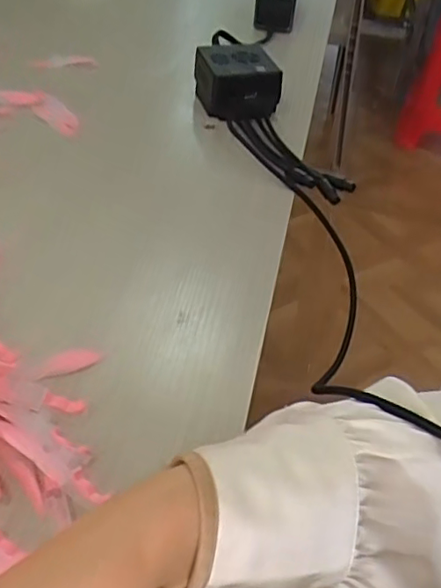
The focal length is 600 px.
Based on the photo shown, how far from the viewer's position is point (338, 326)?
133.5cm

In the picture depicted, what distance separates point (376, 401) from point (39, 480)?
17.4 cm

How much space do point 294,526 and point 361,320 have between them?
1.142 m

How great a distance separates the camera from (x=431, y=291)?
4.901 feet

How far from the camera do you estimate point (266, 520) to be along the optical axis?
0.802ft

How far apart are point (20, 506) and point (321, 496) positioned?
153 mm

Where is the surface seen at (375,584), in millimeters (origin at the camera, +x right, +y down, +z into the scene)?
(70, 132, 275)

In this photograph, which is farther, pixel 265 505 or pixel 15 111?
pixel 15 111

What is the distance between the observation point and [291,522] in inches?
9.89

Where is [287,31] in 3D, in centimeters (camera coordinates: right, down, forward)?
(9.7, -37.7, 84.9)

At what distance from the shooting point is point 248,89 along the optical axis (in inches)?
23.72

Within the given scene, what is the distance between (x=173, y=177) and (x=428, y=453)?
40.4 centimetres

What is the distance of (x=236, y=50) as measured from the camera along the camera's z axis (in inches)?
25.00

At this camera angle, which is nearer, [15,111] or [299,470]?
[299,470]

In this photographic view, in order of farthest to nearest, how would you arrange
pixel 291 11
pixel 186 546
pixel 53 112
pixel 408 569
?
pixel 291 11 → pixel 53 112 → pixel 408 569 → pixel 186 546

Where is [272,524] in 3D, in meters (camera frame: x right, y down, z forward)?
(0.021, 0.094, 0.246)

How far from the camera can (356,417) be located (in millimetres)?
291

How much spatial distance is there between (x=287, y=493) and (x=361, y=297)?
1169mm

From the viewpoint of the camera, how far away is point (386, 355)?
131.3cm

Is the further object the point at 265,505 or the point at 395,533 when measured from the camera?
the point at 395,533

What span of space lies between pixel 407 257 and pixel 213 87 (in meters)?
1.101

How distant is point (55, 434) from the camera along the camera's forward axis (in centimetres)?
32.1

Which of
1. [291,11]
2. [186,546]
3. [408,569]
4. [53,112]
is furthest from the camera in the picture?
[291,11]
